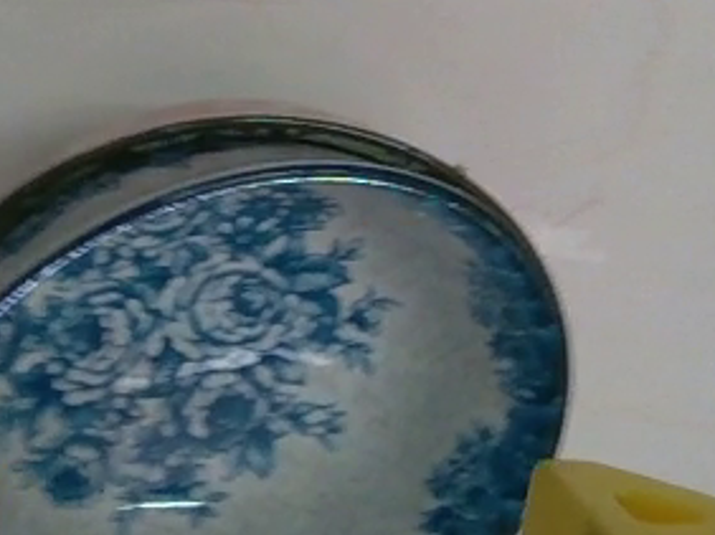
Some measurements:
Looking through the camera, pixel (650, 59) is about 0.216 m away.
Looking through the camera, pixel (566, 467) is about 0.091 m away.
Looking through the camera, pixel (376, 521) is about 0.196 m away.
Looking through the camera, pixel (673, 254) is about 0.246 m away.
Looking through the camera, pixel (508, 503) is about 0.192 m away.
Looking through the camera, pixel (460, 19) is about 0.201 m away.
